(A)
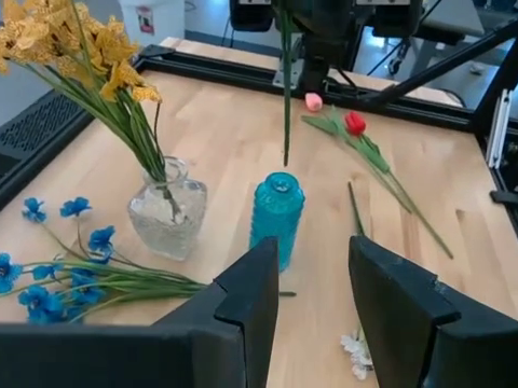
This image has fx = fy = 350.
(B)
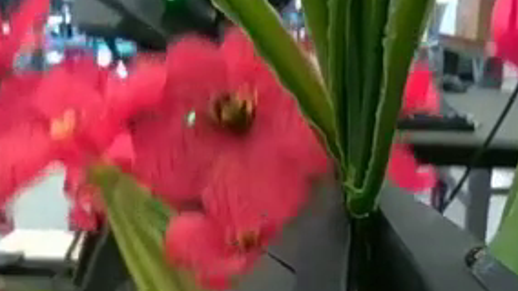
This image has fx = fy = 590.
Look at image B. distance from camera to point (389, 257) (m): 0.08
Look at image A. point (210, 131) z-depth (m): 0.65
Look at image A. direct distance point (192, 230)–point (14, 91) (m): 2.49
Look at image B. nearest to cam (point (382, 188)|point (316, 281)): point (316, 281)
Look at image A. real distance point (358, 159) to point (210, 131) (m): 0.28
